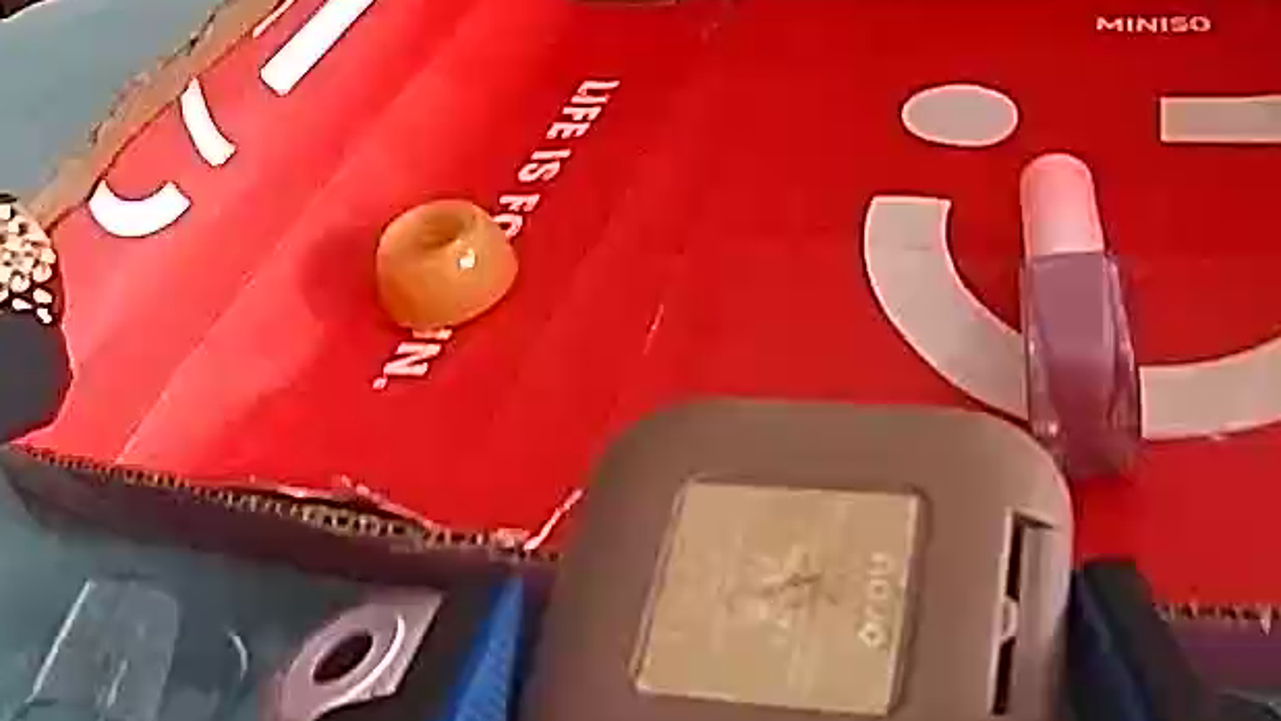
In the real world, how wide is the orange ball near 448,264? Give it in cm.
3.6
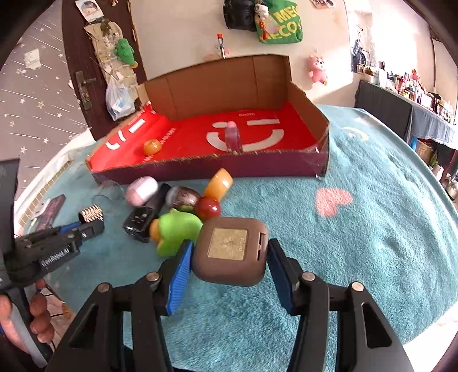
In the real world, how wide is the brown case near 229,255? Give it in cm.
4.7
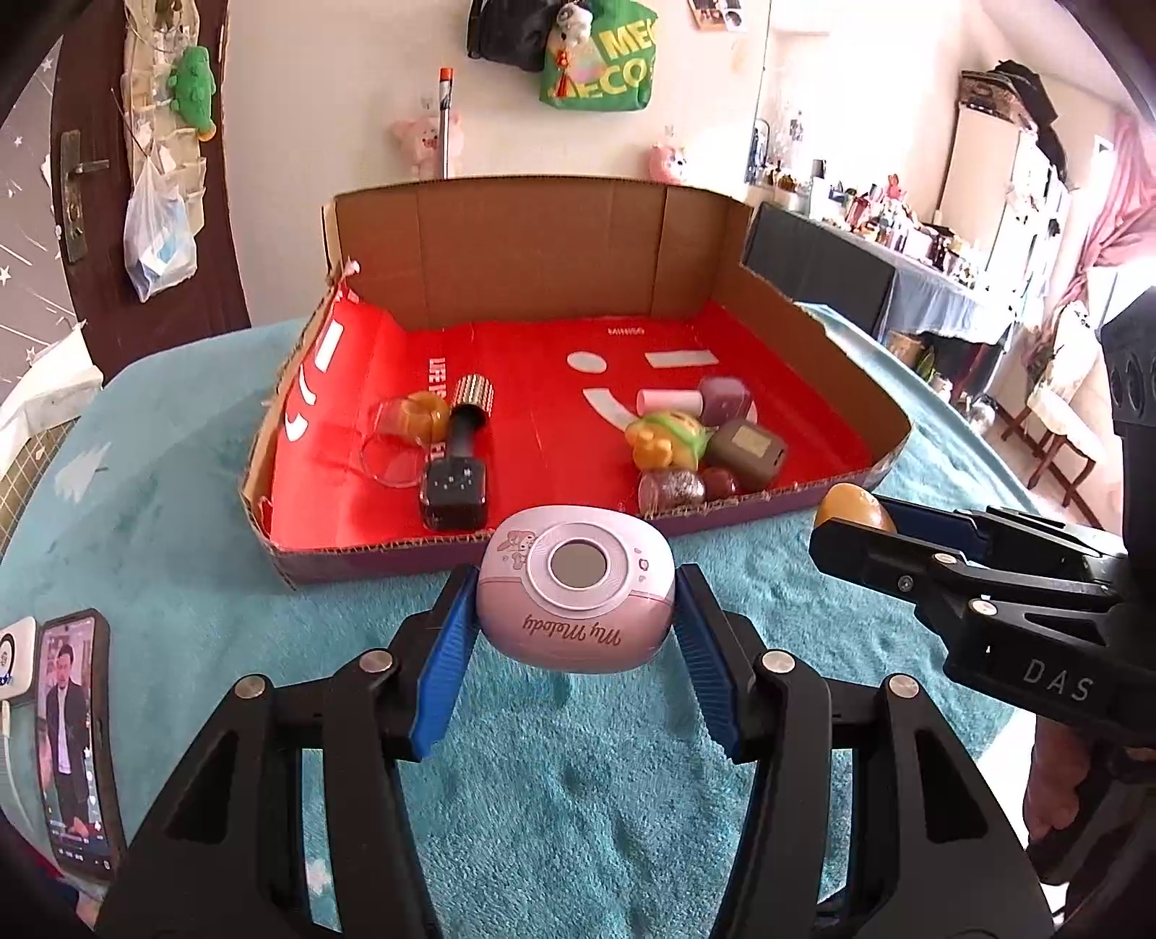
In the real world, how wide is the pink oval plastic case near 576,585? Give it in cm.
4.8
